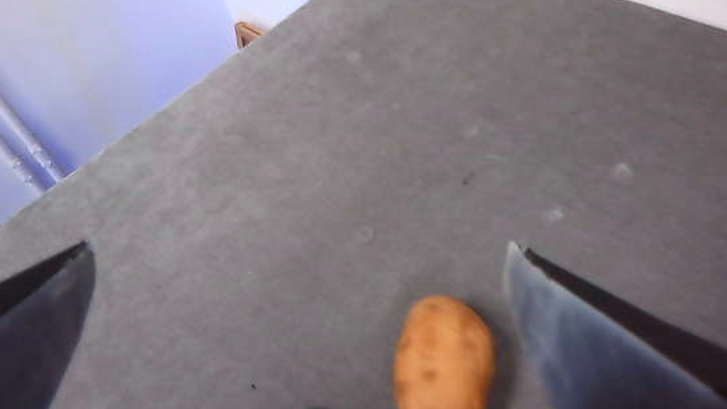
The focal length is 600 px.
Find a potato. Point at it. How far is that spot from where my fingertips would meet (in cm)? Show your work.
Where the fingertips would meet: pixel (310, 257), depth ≈ 13.4 cm
Potato: pixel (444, 353), depth ≈ 37.8 cm
Ahead = object depth − fingertip depth = 37.8 − 13.4 = 24.4 cm
Right of the fingertips ≈ 8.3 cm
Down from the fingertips ≈ 10.7 cm
Total distance = √(ahead² + right² + down²) = √(24.4² + 8.3² + 10.7²) = 27.9 cm
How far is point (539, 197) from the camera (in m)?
0.498
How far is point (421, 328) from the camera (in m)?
0.397
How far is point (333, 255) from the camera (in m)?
0.510
